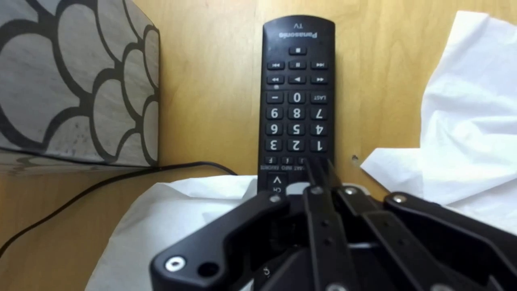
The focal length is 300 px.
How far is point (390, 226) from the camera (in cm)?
9.6
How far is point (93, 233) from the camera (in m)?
0.226
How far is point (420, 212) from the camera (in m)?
0.110
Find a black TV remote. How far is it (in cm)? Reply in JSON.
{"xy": [299, 39], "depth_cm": 20.3}
